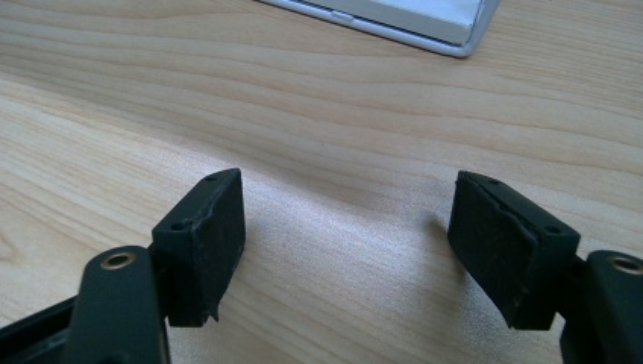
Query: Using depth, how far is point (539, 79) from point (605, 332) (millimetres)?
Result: 123 millimeters.
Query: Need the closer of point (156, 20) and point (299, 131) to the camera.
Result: Point (299, 131).
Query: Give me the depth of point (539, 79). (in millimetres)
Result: 141 millimeters.
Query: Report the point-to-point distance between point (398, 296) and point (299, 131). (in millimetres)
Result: 68 millimeters.
